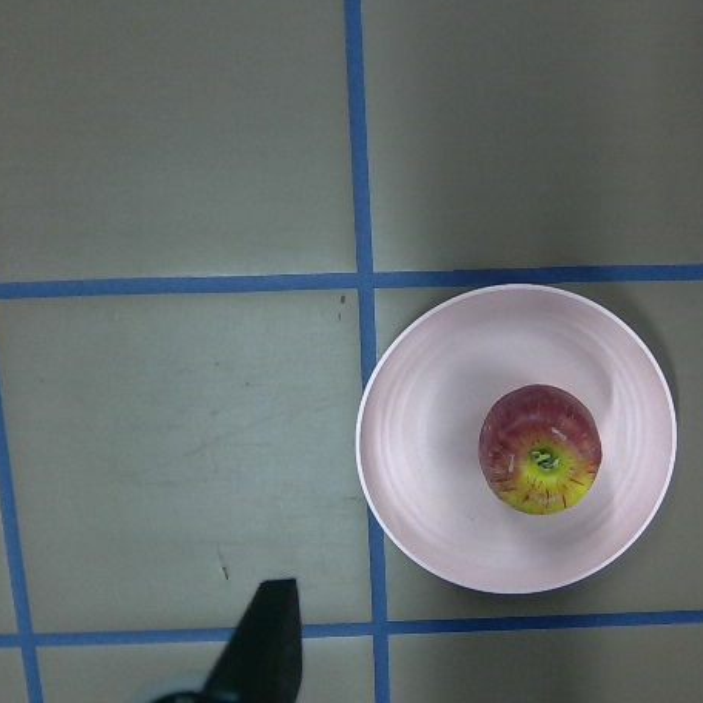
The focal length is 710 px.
Does the plate surpass 500 mm in width? True or false?

false

Does the apple surpass 50 mm in width? True or false?

true

Checking: how far is the plate from my camera right now? In mm, please.

455 mm

